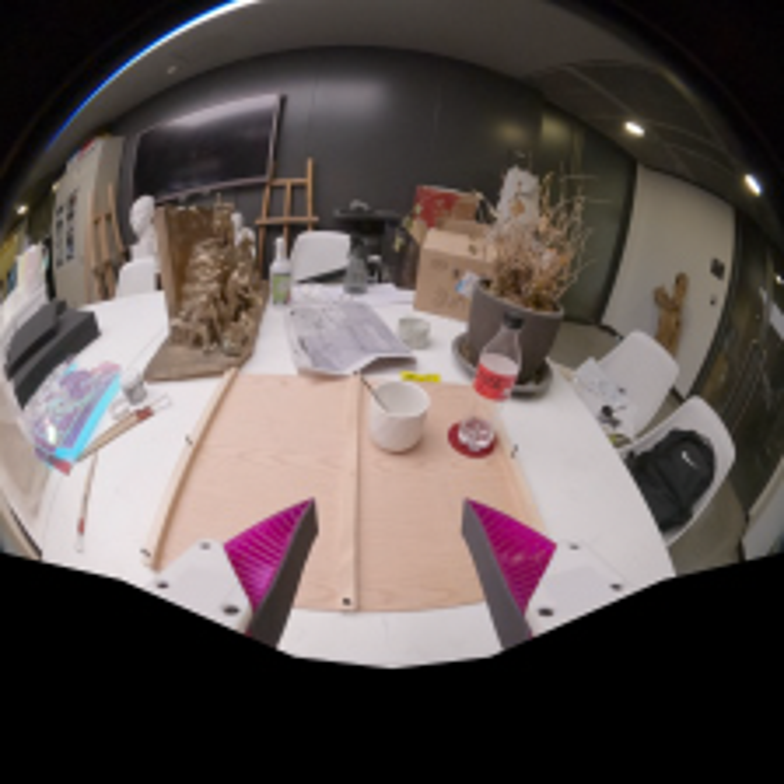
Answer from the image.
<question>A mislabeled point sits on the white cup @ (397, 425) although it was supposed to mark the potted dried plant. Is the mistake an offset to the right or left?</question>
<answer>left</answer>
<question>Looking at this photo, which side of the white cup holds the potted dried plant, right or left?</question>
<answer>right</answer>
